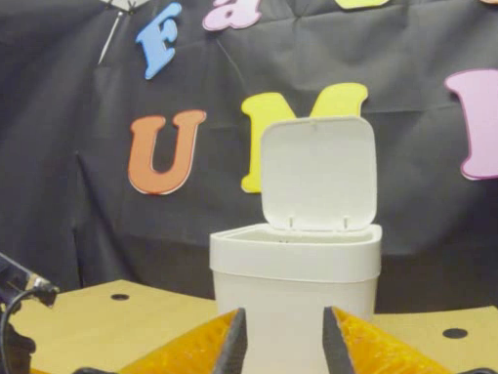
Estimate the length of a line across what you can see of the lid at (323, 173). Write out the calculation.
Real span ≈ 19.2 cm
Opposite edges: (261, 173), (376, 173)
Apparent span = 376 - 261 = 115 px
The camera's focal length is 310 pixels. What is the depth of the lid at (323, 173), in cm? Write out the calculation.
Depth = focal length * real span / apparent span = 310 * 19.2 / 115 = 51.8 cm
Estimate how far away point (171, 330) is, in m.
0.589
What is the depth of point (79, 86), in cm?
104.5
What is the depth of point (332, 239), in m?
0.466
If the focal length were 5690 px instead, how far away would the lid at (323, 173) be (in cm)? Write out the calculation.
Depth = focal length * real span / apparent span = 5690 * 19.2 / 115 = 950.0 cm
